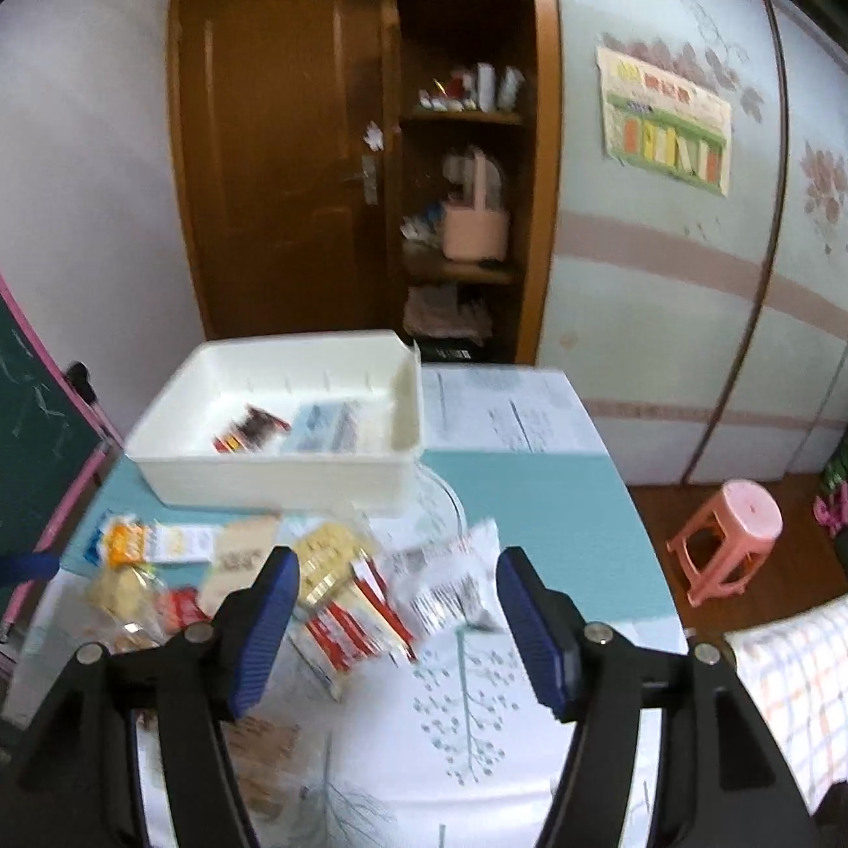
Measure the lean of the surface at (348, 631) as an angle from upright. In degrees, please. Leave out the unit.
72
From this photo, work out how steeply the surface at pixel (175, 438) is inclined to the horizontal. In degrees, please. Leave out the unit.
86
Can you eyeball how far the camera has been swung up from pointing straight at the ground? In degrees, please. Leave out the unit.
53
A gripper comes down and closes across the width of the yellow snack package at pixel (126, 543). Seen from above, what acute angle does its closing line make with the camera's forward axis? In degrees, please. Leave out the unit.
16
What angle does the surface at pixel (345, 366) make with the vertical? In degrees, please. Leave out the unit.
3
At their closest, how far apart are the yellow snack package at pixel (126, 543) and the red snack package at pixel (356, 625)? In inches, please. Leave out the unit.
5
